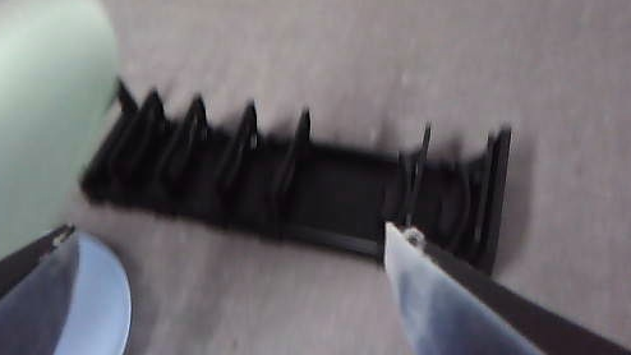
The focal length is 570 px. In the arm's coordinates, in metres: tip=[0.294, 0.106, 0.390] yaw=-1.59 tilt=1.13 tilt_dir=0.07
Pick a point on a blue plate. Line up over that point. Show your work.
Blue plate: pixel (93, 335)
Where the gripper would land: below the picture
Offset right in the picture ≈ -0.202 m
Offset up in the picture ≈ 0.149 m
Picture right, in the arm's axes = (cos(yaw), sin(yaw)) = (cos(-1.59), sin(-1.59)) = (-0.019, -1.000)
Picture up, in the arm's axes = (-sin(yaw), cos(yaw)) = (1.000, -0.019)
Move = offset right × picture right + offset up × picture up = -0.202 × (-0.019, -1.000) + 0.149 × (1.000, -0.019) = (0.153, 0.199) m
New position = tip + move = (0.294, 0.106) + (0.153, 0.199) = (0.447, 0.305) m
Length of the move = √(0.153² + 0.199²) = 0.251 m
Already lined up (within 0.02 m)? 0.251 ≥ 0.02, so no
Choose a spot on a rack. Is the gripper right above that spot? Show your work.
Rack: pixel (298, 181)
Where the gripper would land: below the picture
Offset right in the picture ≈ -0.005 m
Offset up in the picture ≈ 0.281 m
Picture right, in the arm's axes = (cos(yaw), sin(yaw)) = (cos(-1.59), sin(-1.59)) = (-0.019, -1.000)
Picture up, in the arm's axes = (-sin(yaw), cos(yaw)) = (1.000, -0.019)
Move = offset right × picture right + offset up × picture up = -0.005 × (-0.019, -1.000) + 0.281 × (1.000, -0.019) = (0.281, 0.000) m
New position = tip + move = (0.294, 0.106) + (0.281, 0.000) = (0.575, 0.106) m
Length of the move = √(0.281² + 0.000²) = 0.281 m
Lined up (within 0.02 m)? 0.281 ≥ 0.02, so no
